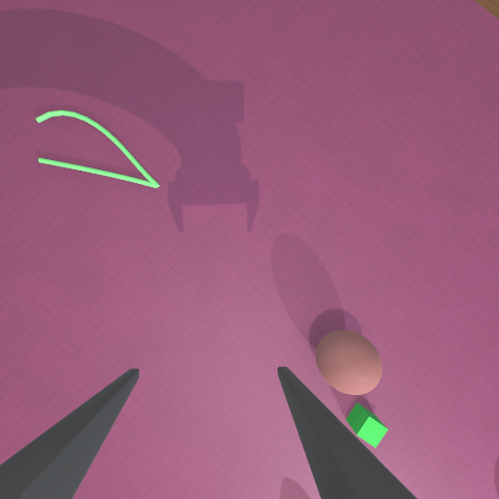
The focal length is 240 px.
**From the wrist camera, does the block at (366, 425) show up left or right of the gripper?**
right

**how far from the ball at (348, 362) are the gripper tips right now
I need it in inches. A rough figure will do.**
7

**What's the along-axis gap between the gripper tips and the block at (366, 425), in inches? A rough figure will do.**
6

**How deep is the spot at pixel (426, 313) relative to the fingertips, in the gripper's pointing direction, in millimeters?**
181

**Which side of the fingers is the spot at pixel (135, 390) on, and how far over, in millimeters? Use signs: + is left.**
107

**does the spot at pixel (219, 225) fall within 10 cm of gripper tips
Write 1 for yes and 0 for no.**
0

